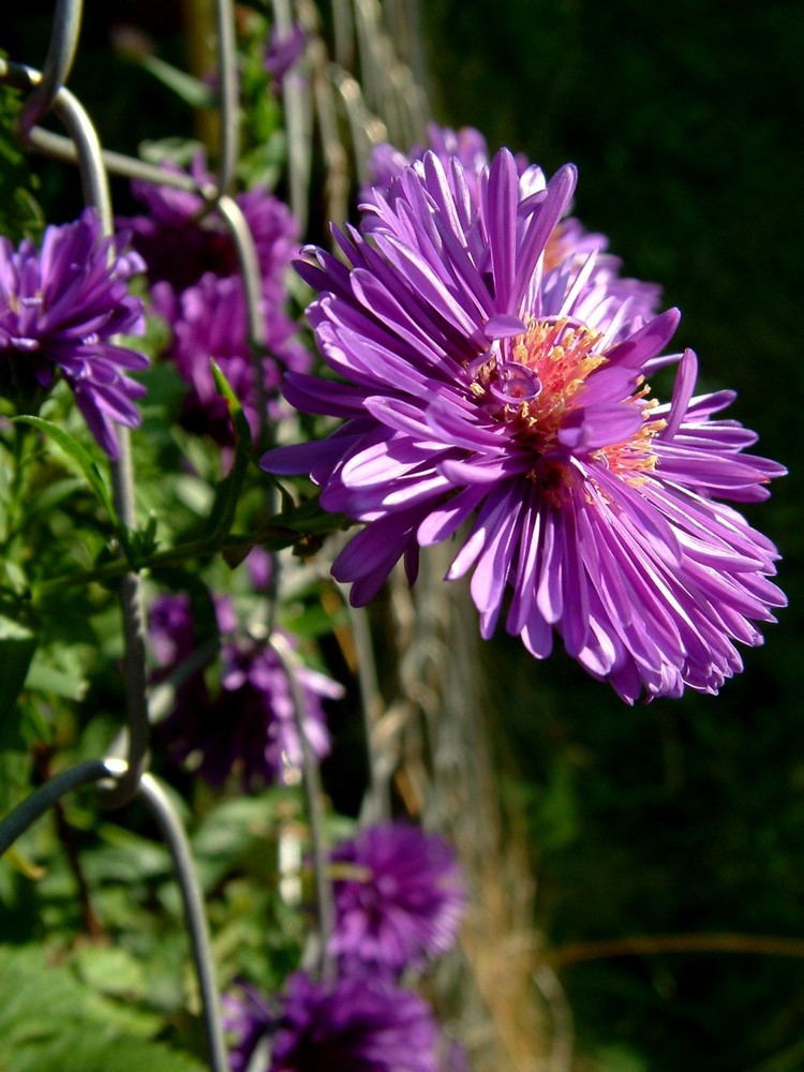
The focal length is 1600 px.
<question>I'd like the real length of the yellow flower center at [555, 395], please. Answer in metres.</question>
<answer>0.015 metres</answer>
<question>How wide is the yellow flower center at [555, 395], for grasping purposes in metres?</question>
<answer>0.010 metres</answer>
